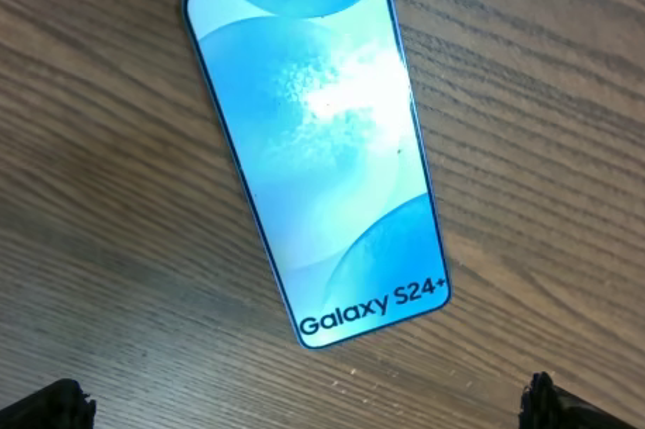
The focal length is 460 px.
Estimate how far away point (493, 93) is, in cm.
19.6
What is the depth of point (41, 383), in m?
0.208
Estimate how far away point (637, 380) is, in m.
0.260
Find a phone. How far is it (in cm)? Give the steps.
Pixel: (297, 45)
Endpoints: (240, 173), (415, 115)
Size in the image = sqrt((415 - 240)^2 + (173 - 115)^2) = 184 px
Actual size: about 7.4 cm
Depth = focal length * actual size / size in the image = 460 * 7.4 / 184 = 18.5 cm
